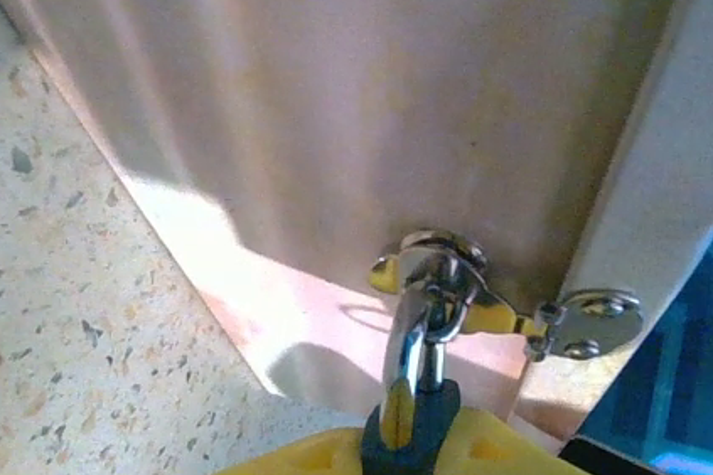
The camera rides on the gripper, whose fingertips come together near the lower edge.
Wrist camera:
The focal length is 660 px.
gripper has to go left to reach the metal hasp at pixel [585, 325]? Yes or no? No.
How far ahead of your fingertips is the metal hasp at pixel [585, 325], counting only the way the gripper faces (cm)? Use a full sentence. Projected onto the approach axis, the distance from the fingertips to the metal hasp at pixel [585, 325] comes to 0.6cm.
